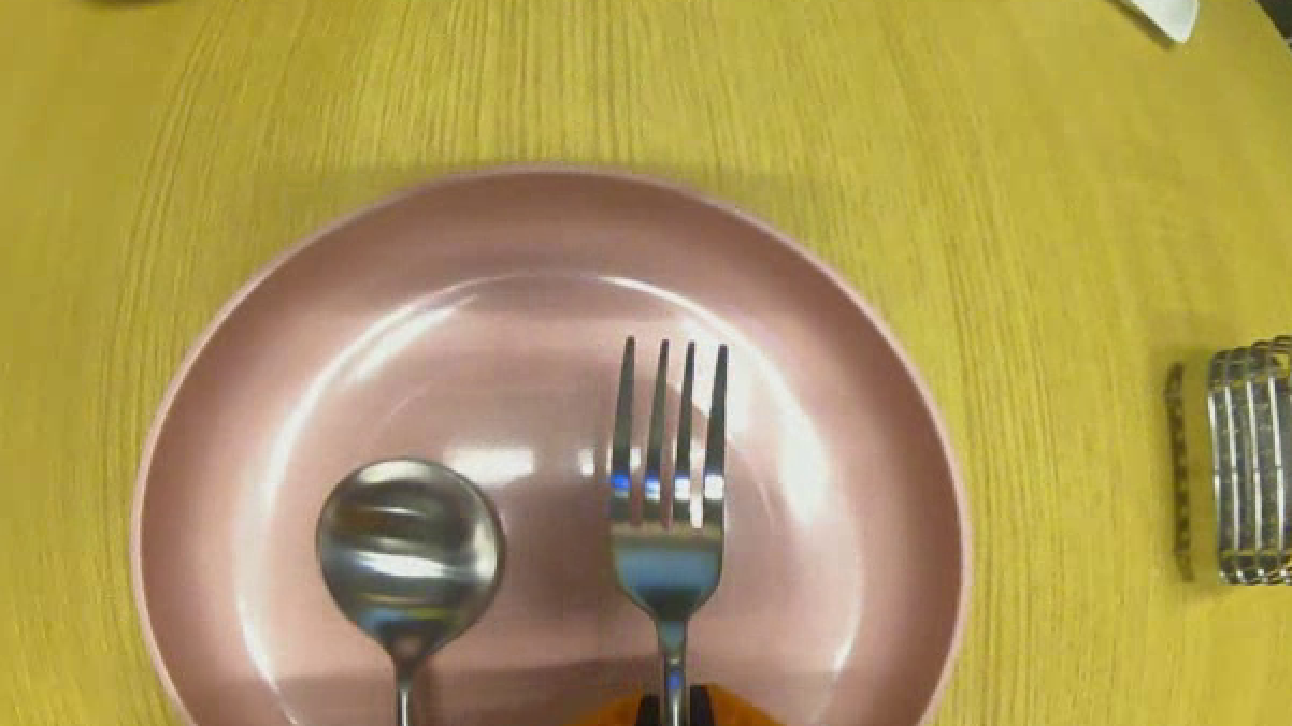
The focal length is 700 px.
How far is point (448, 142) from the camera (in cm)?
18.6
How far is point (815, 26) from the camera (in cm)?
22.7
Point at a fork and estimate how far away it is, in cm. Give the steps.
Location: (661, 587)
Edge pixels: (614, 562), (721, 563)
Span in pixels = sqrt((721 - 614)^2 + (563 - 562)^2) = 107 px
Physical span: about 2.2 cm
Distance from the camera = focal length * physical span / span in pixels = 700 * 2.2 / 107 = 14.4 cm
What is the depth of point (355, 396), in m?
0.160
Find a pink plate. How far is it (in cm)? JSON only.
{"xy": [413, 340], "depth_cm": 16.4}
